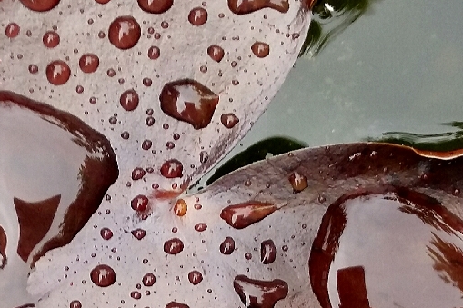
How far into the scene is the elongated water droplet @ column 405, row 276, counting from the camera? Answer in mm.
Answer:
119 mm
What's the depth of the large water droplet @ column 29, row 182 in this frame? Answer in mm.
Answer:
117 mm
